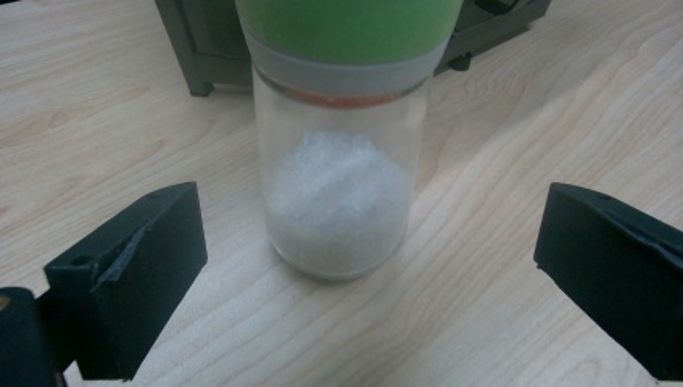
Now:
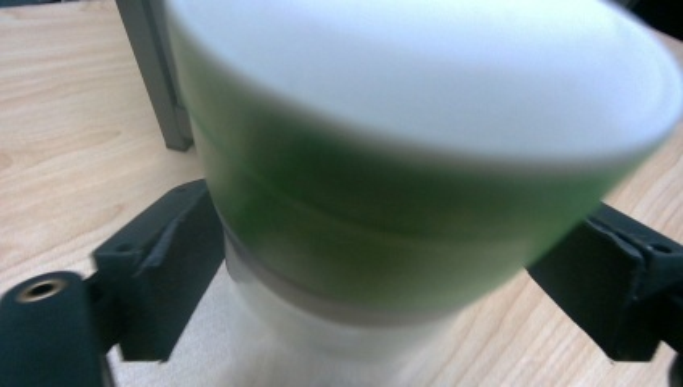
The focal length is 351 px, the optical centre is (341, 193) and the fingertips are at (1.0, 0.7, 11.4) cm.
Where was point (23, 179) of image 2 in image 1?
[81, 129]
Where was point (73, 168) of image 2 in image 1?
[118, 117]
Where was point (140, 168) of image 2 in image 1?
[172, 112]
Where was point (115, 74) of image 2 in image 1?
[137, 42]
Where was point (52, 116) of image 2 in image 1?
[92, 80]
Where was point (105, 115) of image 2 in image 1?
[135, 75]
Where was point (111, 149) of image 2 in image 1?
[146, 100]
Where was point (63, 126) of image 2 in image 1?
[103, 87]
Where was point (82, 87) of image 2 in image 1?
[112, 55]
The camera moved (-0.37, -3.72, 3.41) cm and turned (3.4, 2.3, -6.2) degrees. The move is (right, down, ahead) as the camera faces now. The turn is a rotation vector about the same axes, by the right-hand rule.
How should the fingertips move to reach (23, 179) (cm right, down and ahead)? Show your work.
Same point in image 1: (81, 129)
Lens distortion: small
Without the rotation = (81, 129) rotated by (-3.4, -2.3, 6.2) degrees = (69, 120)
Shift in y = 120 - 179 = -59 px
Pixels from centre = 120 - 193 = -73 px
Depth = (focal length * move down - pixels from centre * move ahead) / shift = (351 * (-3.72) - (-73) * 3.41) / (-59) = (-1305.72 - (-248.93)) / (-59) = -1056.79 / (-59) = 17.9 cm
Right of the camera ≈ -16.4 cm
Down from the camera ≈ -0.7 cm
Offset = (right, down, depth) - fingertips = (-16.4, -0.7, 17.9) - (1.0, 0.7, 11.4) = (-17.4, -1.4, 6.5) cm
Would the fingertips close on that exact spot? no
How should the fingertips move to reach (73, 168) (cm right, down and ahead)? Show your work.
Same point in image 1: (118, 117)
Lens distortion: small
Without the rotation = (118, 117) rotated by (-3.4, -2.3, 6.2) degrees = (109, 112)
Shift in y = 112 - 168 = -56 px
Pixels from centre = 112 - 193 = -81 px
Depth = (focal length * move down - pixels from centre * move ahead) / shift = (351 * (-3.72) - (-81) * 3.41) / (-56) = (-1305.72 - (-276.21)) / (-56) = -1029.51 / (-56) = 18.4 cm
Right of the camera ≈ -14.2 cm
Down from the camera ≈ -1.3 cm
Offset = (right, down, depth) - fingertips = (-14.2, -1.3, 18.4) - (1.0, 0.7, 11.4) = (-15.2, -2.0, 7.0) cm
Would the fingertips close on that exact spot? no
